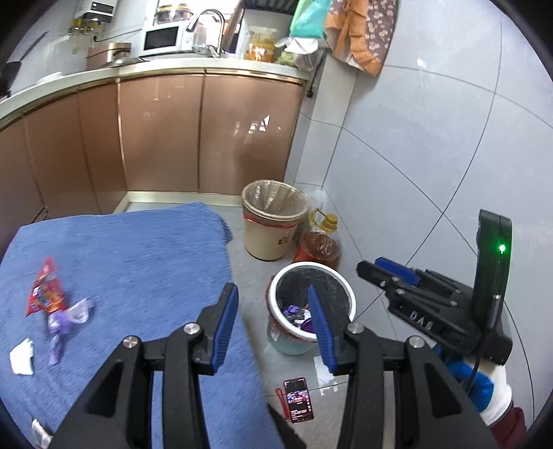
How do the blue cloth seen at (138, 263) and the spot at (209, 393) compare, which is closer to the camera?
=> Looks like the spot at (209, 393).
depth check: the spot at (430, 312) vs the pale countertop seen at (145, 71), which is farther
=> I'd go with the pale countertop seen at (145, 71).
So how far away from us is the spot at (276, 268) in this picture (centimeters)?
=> About 95 centimeters.
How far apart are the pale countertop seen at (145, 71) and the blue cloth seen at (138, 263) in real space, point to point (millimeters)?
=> approx 920 millimeters
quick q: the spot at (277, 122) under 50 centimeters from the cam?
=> no
